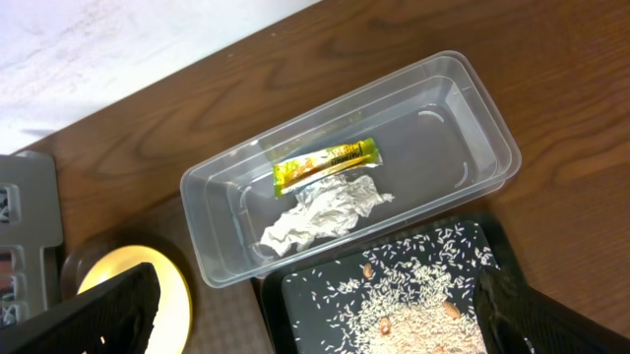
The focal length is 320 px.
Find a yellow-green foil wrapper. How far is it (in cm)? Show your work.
Location: (305, 168)
Edges: (274, 181), (377, 148)
Size in the image = √((377 − 274)² + (181 − 148)²) = 108 px
Actual size ≈ 13.3 cm
Distance from the camera = focal length × actual size / size in the image = 320 × 13.3 / 108 = 39.4 cm
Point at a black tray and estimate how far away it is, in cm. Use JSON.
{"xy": [320, 264], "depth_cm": 39.5}
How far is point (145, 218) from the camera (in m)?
0.478
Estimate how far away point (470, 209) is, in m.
0.362
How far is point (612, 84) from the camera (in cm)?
34.8
